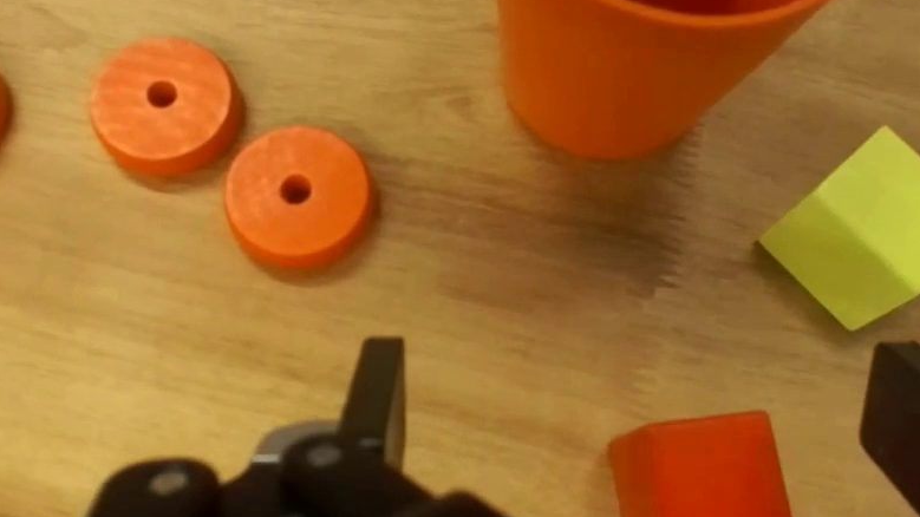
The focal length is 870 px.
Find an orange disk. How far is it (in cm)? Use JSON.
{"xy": [167, 102], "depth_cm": 22.6}
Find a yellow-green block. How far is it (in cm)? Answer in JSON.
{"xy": [880, 228], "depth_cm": 20.5}
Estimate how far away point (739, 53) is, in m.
0.167
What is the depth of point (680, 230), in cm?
23.2
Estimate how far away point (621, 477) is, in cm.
20.5
